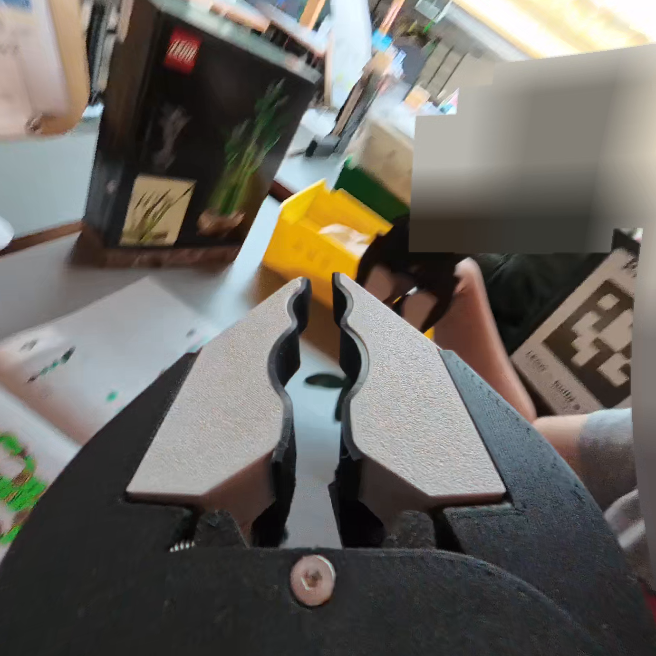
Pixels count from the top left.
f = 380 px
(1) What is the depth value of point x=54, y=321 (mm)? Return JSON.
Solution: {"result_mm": 348}
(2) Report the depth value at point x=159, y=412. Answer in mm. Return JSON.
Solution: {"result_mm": 80}
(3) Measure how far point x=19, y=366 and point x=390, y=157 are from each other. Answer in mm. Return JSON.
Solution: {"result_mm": 736}
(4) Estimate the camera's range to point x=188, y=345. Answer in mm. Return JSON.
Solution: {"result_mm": 410}
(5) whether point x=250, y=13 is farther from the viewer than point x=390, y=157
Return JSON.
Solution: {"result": true}
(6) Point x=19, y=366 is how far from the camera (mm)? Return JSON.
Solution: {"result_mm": 296}
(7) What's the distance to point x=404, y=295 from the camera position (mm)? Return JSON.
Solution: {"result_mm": 350}
